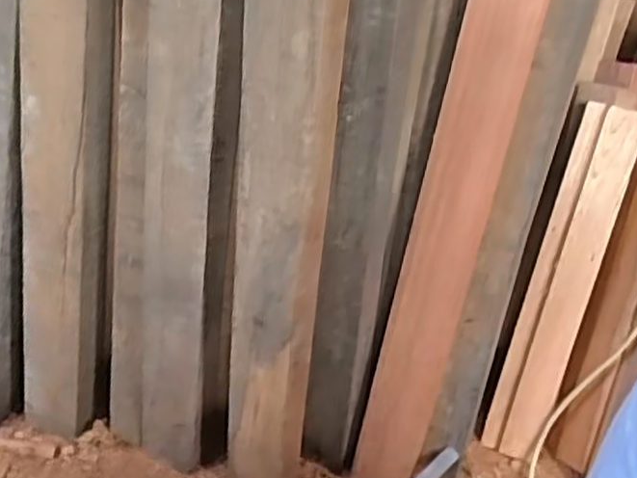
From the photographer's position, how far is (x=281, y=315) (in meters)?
1.126

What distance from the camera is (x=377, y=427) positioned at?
138.5cm

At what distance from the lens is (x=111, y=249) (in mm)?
1251

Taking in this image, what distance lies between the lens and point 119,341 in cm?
132.8

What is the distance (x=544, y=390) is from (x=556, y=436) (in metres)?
0.083

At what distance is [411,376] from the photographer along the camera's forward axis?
1.373 metres

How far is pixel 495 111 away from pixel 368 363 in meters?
0.475

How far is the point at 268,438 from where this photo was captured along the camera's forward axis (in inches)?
50.32

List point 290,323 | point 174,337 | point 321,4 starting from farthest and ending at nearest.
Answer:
point 174,337
point 290,323
point 321,4

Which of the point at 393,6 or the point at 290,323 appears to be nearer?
the point at 393,6

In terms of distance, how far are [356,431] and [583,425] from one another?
1.342 ft

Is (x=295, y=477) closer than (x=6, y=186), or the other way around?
(x=6, y=186)

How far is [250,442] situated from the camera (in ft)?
4.175

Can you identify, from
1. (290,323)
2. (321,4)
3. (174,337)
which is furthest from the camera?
(174,337)

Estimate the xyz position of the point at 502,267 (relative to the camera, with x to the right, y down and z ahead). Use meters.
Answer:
(0.302, 0.047, 1.248)

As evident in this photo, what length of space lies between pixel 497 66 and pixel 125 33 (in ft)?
1.845

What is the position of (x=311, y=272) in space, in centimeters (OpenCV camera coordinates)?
(-1.0, 4.9, 111.3)

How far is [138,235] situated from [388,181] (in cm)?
40.5

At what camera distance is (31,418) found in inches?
55.47

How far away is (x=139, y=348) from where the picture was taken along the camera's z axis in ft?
4.282

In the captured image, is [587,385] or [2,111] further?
[587,385]

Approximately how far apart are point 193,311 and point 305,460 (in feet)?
1.232

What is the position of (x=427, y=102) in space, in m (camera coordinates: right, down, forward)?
(0.169, -0.212, 1.189)
